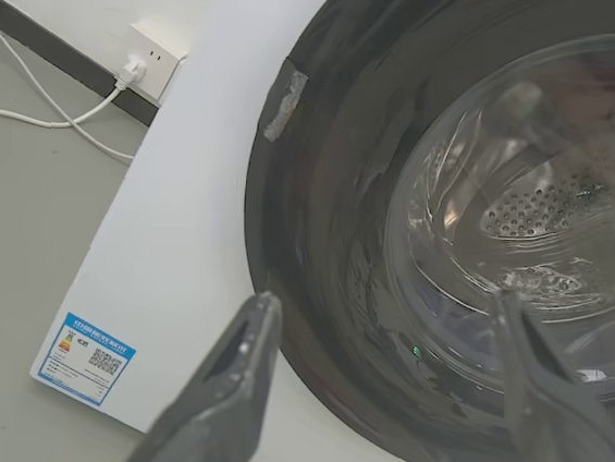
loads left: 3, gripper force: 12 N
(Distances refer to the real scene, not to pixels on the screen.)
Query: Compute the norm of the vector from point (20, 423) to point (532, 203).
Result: about 54.3 cm
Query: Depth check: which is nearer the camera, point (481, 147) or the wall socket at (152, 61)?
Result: point (481, 147)
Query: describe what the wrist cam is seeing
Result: A white front-loading washing machine with a dark round door, seen between two dark gripper fingers, with a cable plugged in at the wall on the left.
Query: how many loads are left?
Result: 3 loads
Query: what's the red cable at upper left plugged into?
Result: The cable is white; it's plugged into a wall outlet.
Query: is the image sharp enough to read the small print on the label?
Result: No, the image is a bit soft and the label's small print is too blurry to read.
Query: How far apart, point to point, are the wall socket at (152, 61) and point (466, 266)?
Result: about 77.9 cm
